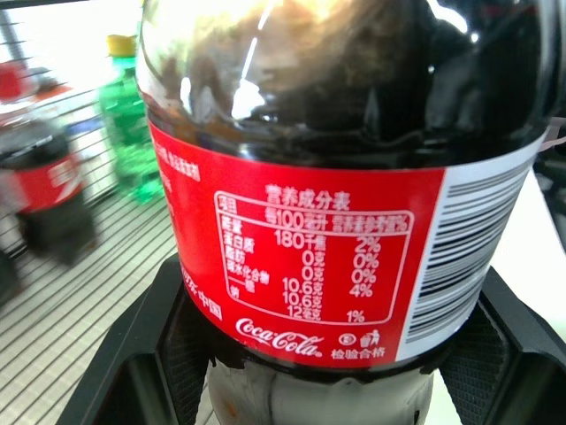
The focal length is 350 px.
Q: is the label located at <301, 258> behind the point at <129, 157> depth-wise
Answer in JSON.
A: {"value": false}
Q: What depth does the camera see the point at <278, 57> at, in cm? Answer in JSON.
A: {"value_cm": 4.4}
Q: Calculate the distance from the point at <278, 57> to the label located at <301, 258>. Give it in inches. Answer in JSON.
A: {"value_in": 1.1}
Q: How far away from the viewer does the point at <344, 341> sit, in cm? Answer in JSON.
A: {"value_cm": 5.5}
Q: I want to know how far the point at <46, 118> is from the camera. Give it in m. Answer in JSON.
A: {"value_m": 0.256}
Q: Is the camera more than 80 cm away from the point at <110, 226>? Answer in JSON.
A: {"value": false}
